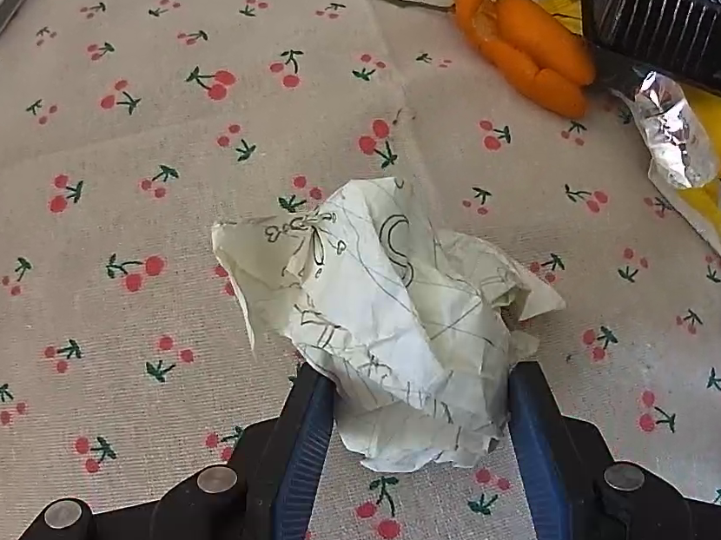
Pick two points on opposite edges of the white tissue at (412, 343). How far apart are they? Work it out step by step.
Actual size ≈ 6.4 cm
Endpoints: (242, 220), (505, 410)
Size in the image = √((505 − 242)² + (410 − 220)²) = 324 px
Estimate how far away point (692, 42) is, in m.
0.166
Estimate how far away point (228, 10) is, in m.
0.194
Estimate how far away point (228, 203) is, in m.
0.157
